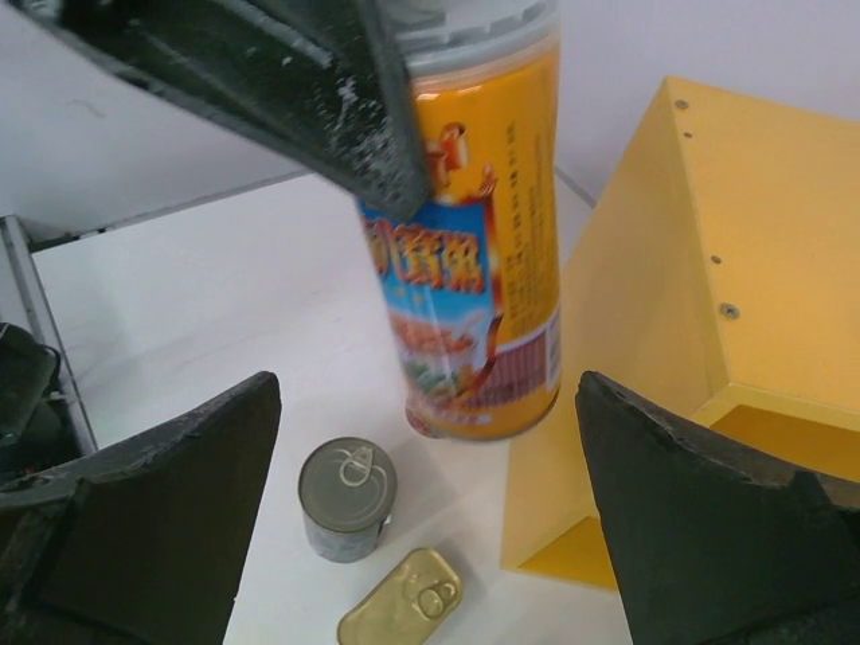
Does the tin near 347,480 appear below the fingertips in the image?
yes
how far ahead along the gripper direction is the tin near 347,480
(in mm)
76 mm
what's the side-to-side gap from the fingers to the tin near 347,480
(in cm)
6.4 cm left
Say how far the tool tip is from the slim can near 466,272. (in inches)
1.3 in
